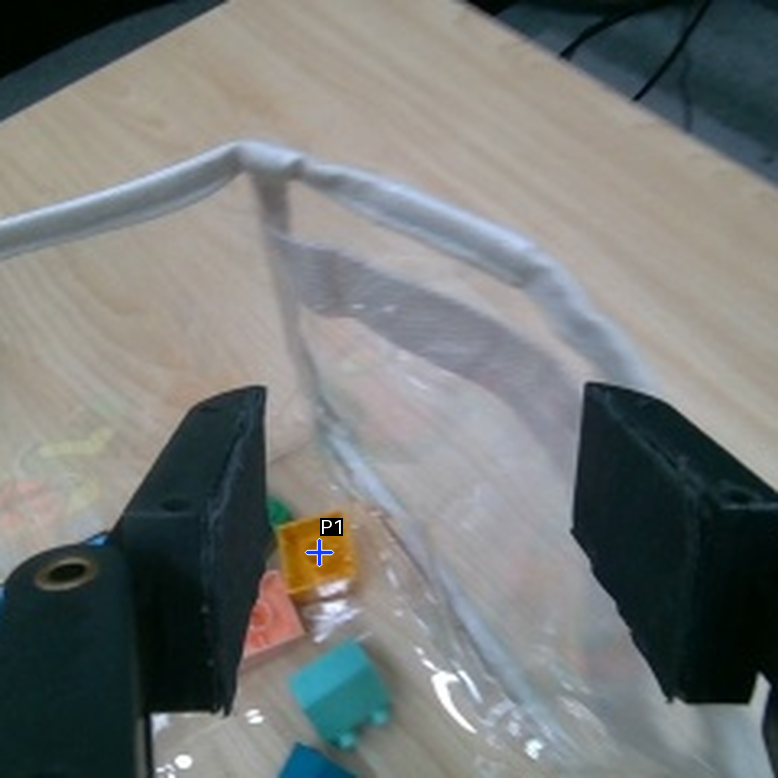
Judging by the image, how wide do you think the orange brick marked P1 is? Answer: Close to 3.5 centimetres.
